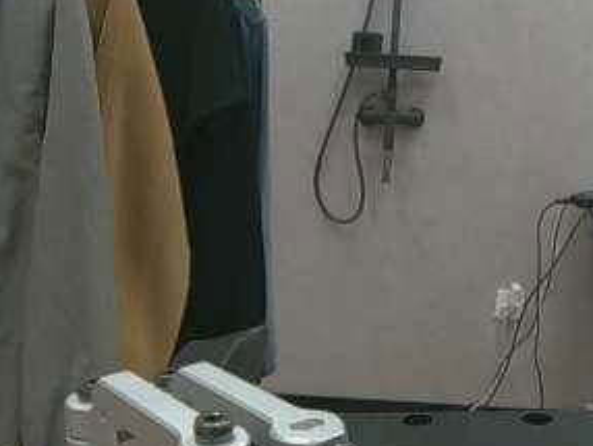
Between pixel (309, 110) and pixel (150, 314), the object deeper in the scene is pixel (309, 110).
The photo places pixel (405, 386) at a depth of 2.3 m.
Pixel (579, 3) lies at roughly 1.9 m from the camera.
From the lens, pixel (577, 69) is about 2.0 m away.
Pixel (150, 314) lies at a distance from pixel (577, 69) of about 1.5 m.
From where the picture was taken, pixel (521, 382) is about 2.2 m away.
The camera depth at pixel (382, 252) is 2.2 m.
